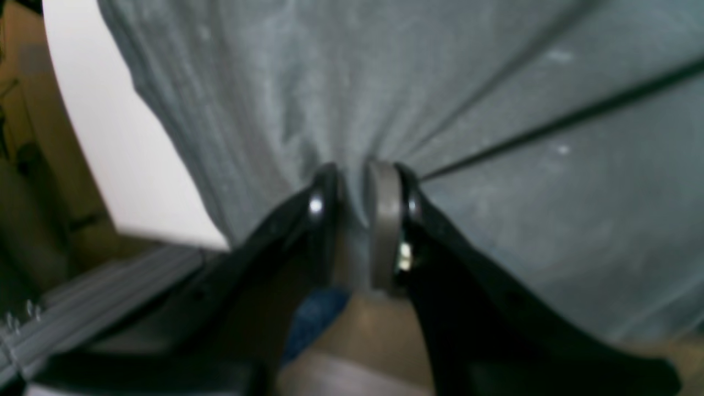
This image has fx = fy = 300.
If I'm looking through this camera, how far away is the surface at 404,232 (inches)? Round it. 4 inches
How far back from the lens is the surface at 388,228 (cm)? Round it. 9 centimetres
